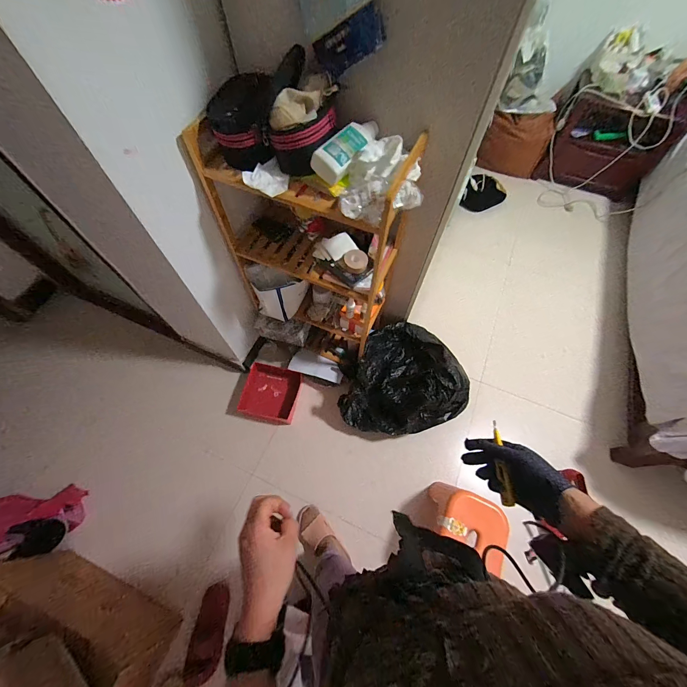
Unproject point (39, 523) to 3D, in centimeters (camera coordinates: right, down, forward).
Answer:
(-119.6, 70.6, 118.8)

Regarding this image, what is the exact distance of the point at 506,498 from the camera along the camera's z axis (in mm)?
471

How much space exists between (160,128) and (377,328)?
1081 millimetres

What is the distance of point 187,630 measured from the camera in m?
1.22

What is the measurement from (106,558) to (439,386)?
163.8cm

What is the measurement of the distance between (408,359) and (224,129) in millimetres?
1130

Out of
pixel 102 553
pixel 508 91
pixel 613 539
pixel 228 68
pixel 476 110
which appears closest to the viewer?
pixel 613 539

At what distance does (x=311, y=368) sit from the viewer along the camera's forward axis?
153.1 centimetres

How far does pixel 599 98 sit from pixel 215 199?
2557mm

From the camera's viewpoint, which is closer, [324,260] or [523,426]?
[324,260]

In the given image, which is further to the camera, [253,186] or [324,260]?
[324,260]

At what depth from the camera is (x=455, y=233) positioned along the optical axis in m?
2.40

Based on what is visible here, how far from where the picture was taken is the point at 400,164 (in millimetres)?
672

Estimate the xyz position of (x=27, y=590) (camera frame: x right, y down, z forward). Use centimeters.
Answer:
(-95.3, 74.4, 91.0)

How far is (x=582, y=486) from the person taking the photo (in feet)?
4.10

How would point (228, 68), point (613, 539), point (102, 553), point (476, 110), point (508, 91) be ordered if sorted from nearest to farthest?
point (613, 539) → point (476, 110) → point (228, 68) → point (102, 553) → point (508, 91)

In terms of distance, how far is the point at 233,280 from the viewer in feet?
3.81

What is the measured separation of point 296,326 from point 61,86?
3.166 feet

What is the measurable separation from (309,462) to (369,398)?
17.64 inches

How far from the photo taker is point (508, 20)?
524 mm

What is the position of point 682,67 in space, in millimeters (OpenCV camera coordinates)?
(1847, -1504, 1648)

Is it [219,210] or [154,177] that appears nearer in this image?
[154,177]

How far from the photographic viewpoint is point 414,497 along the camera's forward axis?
1403 mm
